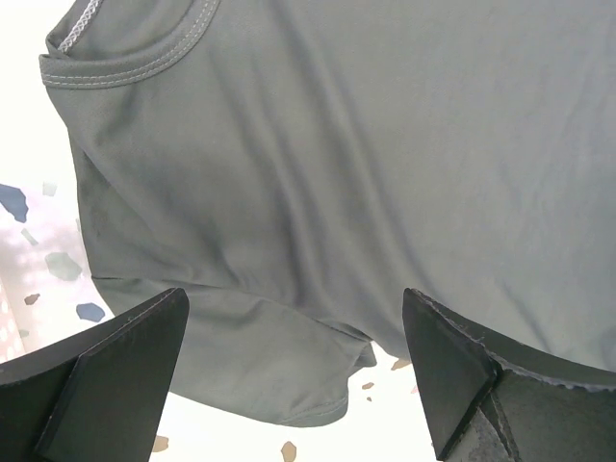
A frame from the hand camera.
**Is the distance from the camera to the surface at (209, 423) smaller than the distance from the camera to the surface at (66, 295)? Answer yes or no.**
no

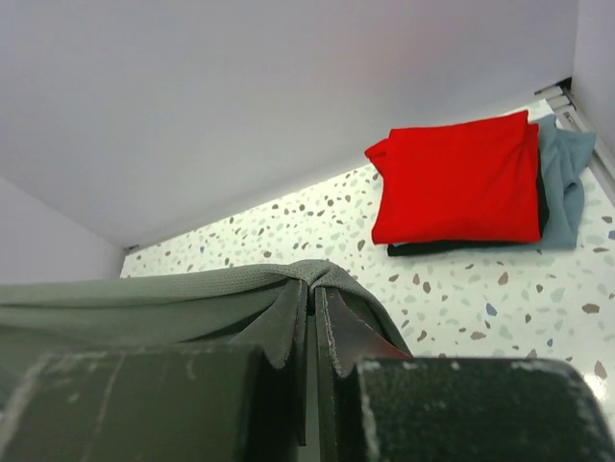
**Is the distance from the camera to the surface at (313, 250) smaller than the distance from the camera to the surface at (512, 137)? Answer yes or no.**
no

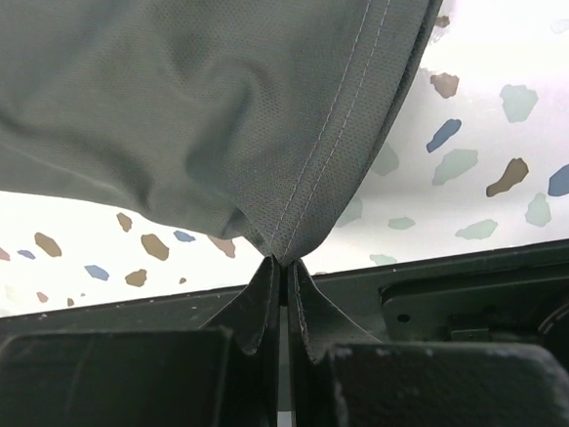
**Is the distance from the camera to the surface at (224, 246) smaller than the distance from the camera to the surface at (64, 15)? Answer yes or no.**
no

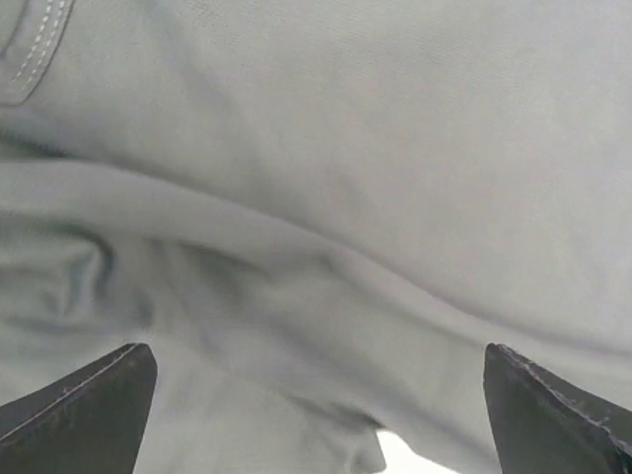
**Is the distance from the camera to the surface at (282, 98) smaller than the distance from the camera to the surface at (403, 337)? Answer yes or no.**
yes

